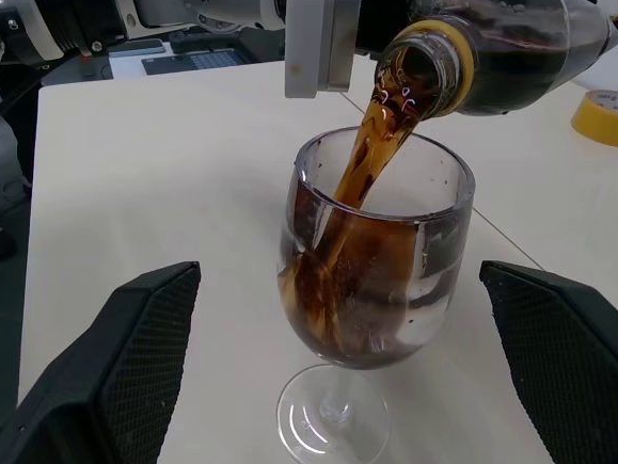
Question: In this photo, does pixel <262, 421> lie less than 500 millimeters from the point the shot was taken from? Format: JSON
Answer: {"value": true}

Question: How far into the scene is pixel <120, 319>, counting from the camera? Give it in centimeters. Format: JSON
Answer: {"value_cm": 6.8}

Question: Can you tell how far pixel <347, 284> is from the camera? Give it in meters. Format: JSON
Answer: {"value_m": 0.142}

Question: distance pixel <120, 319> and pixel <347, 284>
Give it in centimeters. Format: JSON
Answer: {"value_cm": 8.7}

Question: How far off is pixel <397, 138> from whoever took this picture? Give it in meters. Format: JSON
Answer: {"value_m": 0.141}

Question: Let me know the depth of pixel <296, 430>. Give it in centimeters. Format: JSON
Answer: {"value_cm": 23.8}

